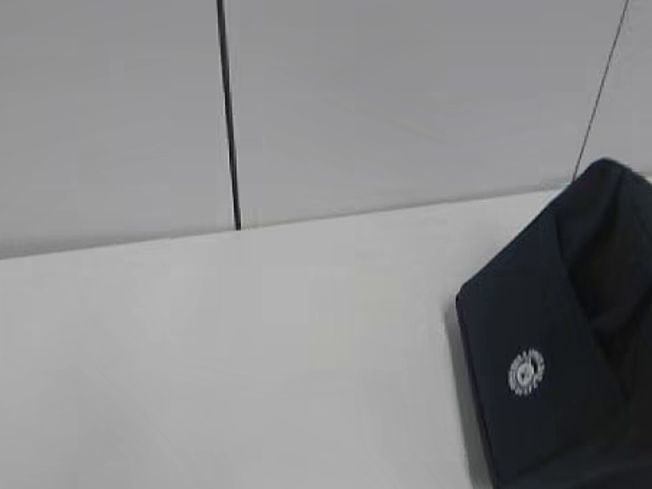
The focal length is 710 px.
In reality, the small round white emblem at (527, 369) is 4 cm wide.
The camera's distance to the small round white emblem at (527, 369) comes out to 54 cm.
